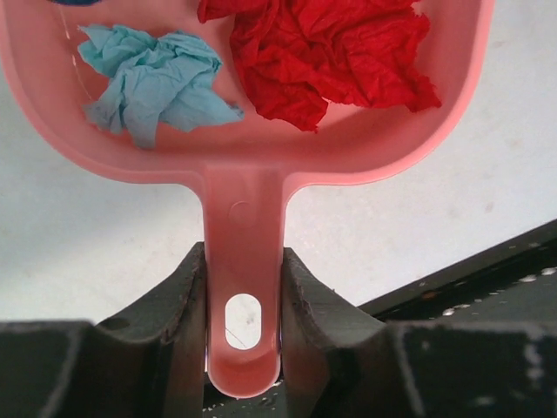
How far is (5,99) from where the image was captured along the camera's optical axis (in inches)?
8.44

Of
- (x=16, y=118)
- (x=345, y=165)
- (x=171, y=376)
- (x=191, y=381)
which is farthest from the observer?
(x=16, y=118)

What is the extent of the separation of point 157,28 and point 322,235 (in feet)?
0.496

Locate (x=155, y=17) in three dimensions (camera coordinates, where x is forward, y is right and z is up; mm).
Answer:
(145, -49, 76)

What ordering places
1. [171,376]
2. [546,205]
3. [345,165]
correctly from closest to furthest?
[171,376] < [345,165] < [546,205]

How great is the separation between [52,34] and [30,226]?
0.158 meters

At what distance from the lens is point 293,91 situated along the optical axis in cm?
13.2

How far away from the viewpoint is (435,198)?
0.782ft

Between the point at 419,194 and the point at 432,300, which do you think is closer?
the point at 419,194

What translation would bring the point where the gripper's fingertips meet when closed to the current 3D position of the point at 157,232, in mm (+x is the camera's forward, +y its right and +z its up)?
(88, -66, 3)

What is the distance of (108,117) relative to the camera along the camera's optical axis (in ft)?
0.412

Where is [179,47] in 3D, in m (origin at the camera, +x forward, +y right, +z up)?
(0.126, -0.034, 0.056)

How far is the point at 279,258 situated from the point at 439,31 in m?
0.089

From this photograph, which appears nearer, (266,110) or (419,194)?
(266,110)

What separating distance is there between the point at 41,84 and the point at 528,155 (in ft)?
0.840

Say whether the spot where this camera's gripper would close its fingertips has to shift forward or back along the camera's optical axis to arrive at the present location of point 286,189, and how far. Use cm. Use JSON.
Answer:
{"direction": "back", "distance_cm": 3.0}

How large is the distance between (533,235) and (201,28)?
23.6 cm

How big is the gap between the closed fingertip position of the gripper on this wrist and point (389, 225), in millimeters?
124

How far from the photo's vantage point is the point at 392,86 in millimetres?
127

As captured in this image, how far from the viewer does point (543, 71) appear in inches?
8.79

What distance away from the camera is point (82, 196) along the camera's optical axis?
0.230m

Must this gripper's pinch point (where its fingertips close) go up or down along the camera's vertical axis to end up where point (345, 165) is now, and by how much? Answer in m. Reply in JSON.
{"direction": "up", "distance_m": 0.032}

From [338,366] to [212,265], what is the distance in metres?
0.079

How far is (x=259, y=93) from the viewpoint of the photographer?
13.2cm

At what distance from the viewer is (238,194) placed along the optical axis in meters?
0.118

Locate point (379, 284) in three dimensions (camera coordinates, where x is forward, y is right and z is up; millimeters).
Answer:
(251, 66, -50)

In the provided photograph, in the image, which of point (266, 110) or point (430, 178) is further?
point (430, 178)
